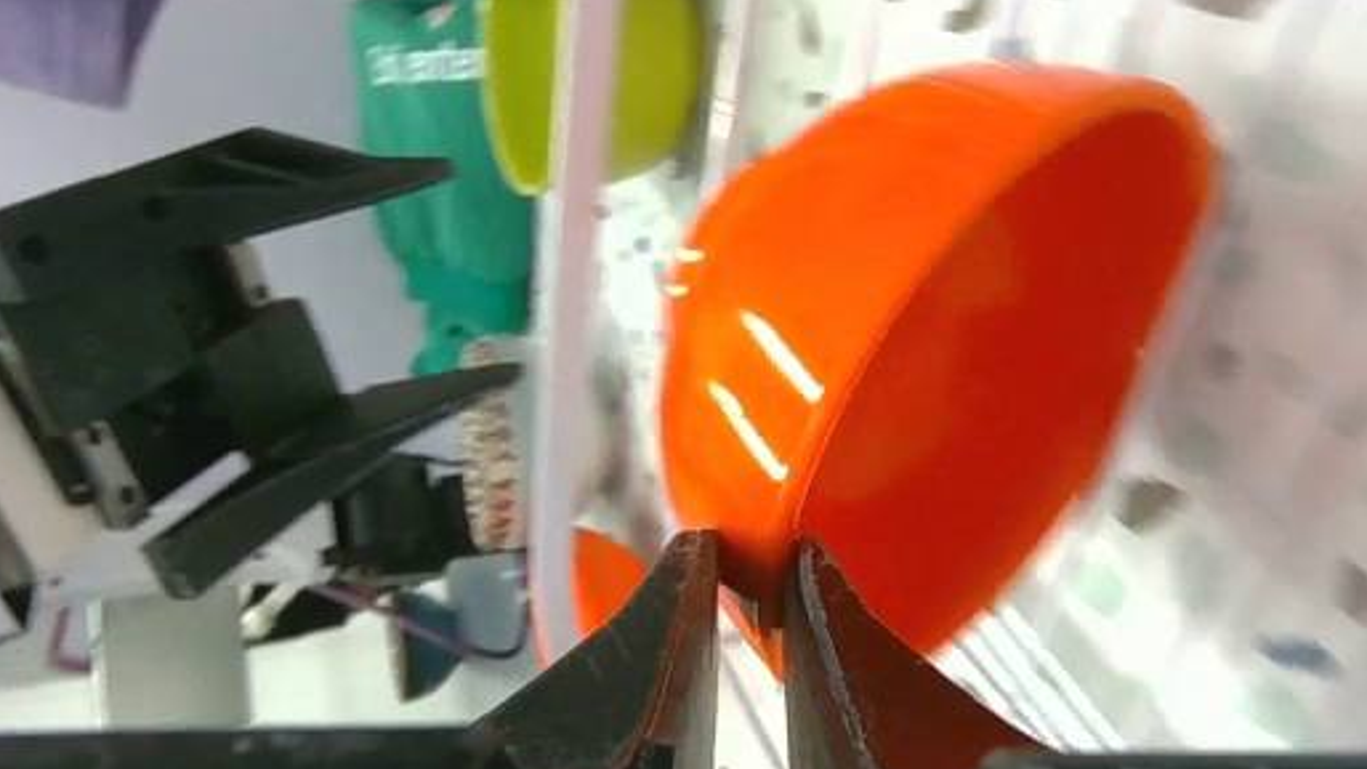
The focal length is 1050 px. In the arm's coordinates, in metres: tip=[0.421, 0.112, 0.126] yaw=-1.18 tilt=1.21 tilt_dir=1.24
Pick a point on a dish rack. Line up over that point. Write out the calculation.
Dish rack: at (1328, 546)
Going straight down, the gripper lands at: (1295, 465)
Gap right in the image ≈ 0.009 m
Gap up in the image ≈ -0.013 m
Image right, in the arm's axes = (cos(yaw), sin(yaw)) = (cos(-1.18), sin(-1.18)) = (0.381, -0.925)
Image up, in the arm's axes = (-sin(yaw), cos(yaw)) = (0.925, 0.381)
Move = gap right × image right + gap up × image up = 0.009 × (0.381, -0.925) + (-0.013) × (0.925, 0.381) = (-0.009, -0.013) m
Target = tip + move = (0.421, 0.112) + (-0.009, -0.013) = (0.412, 0.099) m
Distance to move = √((-0.009)² + (-0.013)²) = 0.016 m
Already lined up (within 0.02 m)? 0.016 < 0.02, so yes
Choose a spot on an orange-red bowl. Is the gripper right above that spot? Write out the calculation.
Orange-red bowl: at (980, 315)
Going straight down, the gripper lands at: (1295, 465)
Gap right in the image ≈ -0.038 m
Gap up in the image ≈ 0.028 m
Image right, in the arm's axes = (cos(yaw), sin(yaw)) = (cos(-1.18), sin(-1.18)) = (0.381, -0.925)
Image up, in the arm's axes = (-sin(yaw), cos(yaw)) = (0.925, 0.381)
Move = gap right × image right + gap up × image up = -0.038 × (0.381, -0.925) + 0.028 × (0.925, 0.381) = (0.011, 0.046) m
Target = tip + move = (0.421, 0.112) + (0.011, 0.046) = (0.432, 0.158) m
Distance to move = √(0.011² + 0.046²) = 0.047 m
Lined up (within 0.02 m)? 0.047 ≥ 0.02, so no
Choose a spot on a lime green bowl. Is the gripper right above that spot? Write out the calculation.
Lime green bowl: at (660, 57)
Going straight down, the gripper lands at: (1295, 465)
Gap right in the image ≈ -0.268 m
Gap up in the image ≈ 0.105 m
Image right, in the arm's axes = (cos(yaw), sin(yaw)) = (cos(-1.18), sin(-1.18)) = (0.381, -0.925)
Image up, in the arm's axes = (-sin(yaw), cos(yaw)) = (0.925, 0.381)
Move = gap right × image right + gap up × image up = -0.268 × (0.381, -0.925) + 0.105 × (0.925, 0.381) = (-0.005, 0.288) m
Target = tip + move = (0.421, 0.112) + (-0.005, 0.288) = (0.416, 0.400) m
Distance to move = √((-0.005)² + 0.288²) = 0.288 m
Lined up (within 0.02 m)? 0.288 ≥ 0.02, so no
